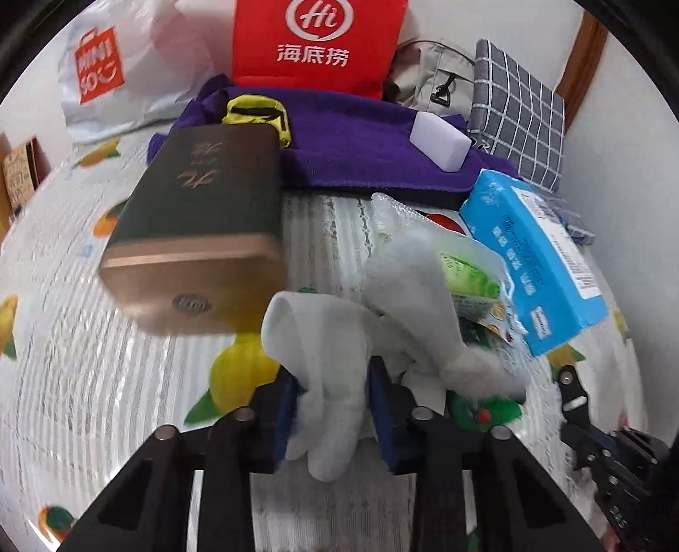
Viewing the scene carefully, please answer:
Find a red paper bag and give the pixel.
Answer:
(315,38)

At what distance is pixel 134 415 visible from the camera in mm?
89

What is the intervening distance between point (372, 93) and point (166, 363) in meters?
0.41

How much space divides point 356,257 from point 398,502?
0.15 m

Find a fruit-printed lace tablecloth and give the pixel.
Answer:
[76, 342]

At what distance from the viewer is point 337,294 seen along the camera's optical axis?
15.9cm

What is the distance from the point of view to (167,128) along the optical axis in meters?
0.26

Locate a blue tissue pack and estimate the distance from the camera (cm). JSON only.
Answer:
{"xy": [536, 255], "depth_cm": 15.7}

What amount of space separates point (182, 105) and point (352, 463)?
1.343ft

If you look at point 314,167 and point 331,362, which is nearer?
point 331,362

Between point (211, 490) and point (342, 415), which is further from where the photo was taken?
point (342, 415)

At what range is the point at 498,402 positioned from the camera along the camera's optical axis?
0.419ft

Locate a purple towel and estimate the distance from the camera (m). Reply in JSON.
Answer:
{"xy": [358, 146], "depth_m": 0.276}

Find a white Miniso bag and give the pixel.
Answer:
[102,68]

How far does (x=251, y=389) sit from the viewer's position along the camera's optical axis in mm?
115

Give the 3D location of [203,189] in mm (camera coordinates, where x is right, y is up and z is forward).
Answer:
(-58, 38, 100)

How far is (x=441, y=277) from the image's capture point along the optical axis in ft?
0.36

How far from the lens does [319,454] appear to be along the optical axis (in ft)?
0.31

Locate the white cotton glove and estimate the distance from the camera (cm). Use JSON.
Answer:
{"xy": [332, 385], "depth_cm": 10.0}

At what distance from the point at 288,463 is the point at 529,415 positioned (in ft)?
0.53

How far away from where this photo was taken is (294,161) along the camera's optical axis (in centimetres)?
18.3

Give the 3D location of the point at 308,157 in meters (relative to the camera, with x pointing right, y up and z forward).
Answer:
(-0.023, 0.089, 0.184)

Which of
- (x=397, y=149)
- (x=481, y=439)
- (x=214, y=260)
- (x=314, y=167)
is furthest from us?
(x=397, y=149)
